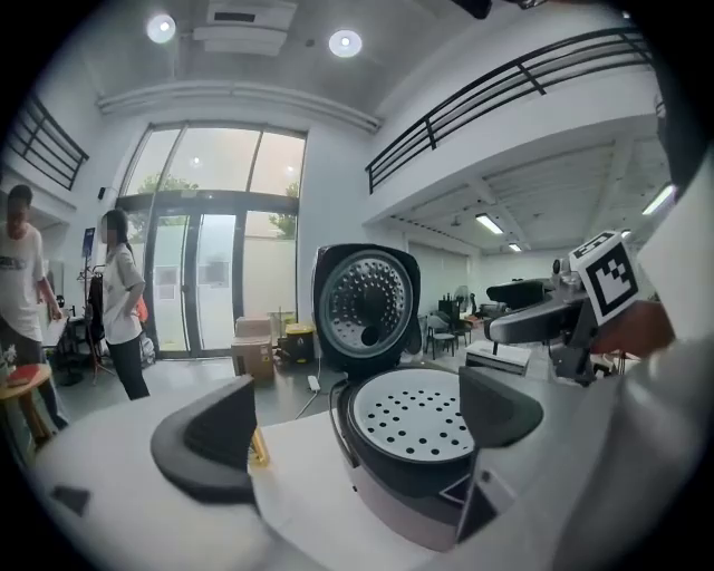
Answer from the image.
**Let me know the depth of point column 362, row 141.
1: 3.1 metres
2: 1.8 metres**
1: 3.1 metres

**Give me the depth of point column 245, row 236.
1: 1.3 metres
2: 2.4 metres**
2: 2.4 metres

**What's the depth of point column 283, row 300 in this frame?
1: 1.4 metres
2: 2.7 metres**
2: 2.7 metres

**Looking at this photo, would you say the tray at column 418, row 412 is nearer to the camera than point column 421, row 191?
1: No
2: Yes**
2: Yes

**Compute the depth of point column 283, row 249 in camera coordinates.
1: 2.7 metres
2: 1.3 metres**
1: 2.7 metres

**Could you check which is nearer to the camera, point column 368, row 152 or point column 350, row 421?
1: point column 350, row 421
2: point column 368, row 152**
1: point column 350, row 421

